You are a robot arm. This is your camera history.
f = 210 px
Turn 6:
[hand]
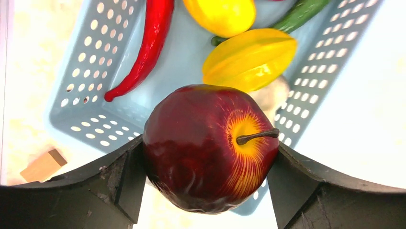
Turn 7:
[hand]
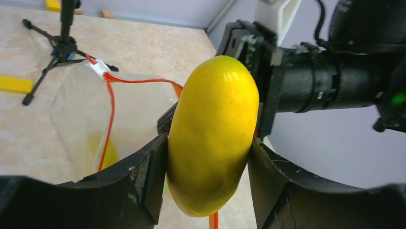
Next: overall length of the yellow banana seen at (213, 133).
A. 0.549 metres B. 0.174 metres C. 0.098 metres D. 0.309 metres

C. 0.098 metres

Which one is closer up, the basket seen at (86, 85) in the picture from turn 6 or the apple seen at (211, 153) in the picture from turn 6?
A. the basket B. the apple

B. the apple

